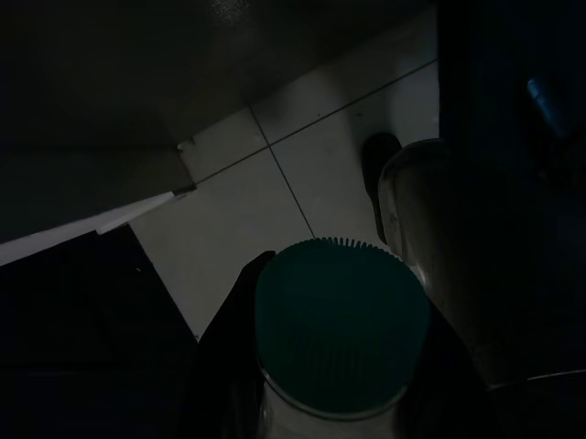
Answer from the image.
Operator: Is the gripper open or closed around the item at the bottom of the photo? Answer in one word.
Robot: Closed
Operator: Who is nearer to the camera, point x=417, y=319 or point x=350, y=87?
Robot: point x=417, y=319
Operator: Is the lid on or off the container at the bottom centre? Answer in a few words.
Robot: The lid is on
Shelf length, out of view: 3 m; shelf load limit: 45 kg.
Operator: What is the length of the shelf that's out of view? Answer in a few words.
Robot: 3 m
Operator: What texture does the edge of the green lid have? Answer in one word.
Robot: Ridged
